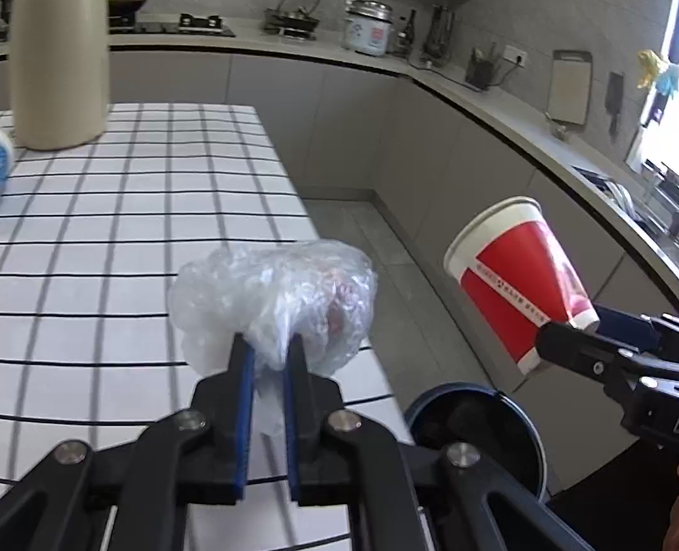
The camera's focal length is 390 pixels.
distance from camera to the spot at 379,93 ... 1.75 m
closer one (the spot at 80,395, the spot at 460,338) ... The spot at 80,395
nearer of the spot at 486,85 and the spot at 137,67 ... The spot at 137,67
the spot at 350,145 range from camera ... 1.91 m
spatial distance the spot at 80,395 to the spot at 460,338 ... 1.58 m
